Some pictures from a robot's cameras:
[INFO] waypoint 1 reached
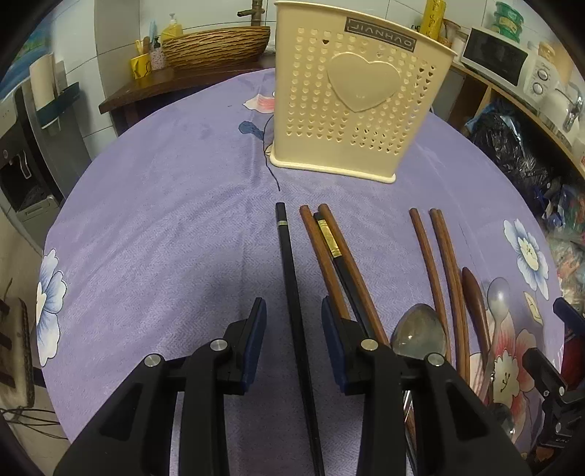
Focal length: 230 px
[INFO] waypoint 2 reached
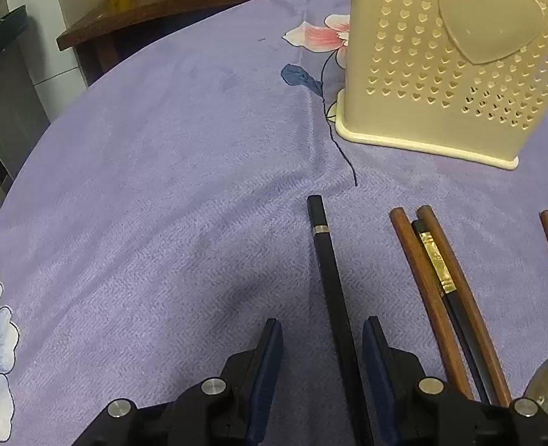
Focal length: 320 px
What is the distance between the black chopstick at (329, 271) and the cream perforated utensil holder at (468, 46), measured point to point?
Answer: 13.0 centimetres
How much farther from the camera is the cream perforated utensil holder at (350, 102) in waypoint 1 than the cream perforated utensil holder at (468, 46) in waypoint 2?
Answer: 2.6 centimetres
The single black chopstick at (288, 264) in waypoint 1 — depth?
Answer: 14.6 centimetres
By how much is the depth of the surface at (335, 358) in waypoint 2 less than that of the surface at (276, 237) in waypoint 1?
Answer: 4.2 centimetres
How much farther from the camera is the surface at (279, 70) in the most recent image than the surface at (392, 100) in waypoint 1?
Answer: 10.3 centimetres
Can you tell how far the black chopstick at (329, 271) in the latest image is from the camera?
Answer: 13.6 centimetres
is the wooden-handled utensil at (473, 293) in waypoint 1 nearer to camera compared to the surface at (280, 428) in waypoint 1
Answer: no
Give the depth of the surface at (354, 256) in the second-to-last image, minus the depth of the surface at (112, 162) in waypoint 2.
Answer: -3.6 centimetres
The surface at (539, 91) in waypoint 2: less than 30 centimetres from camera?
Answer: yes
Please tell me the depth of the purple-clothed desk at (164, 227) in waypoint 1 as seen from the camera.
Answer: 15.3 centimetres
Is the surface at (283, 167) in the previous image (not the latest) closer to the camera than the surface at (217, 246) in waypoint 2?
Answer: no
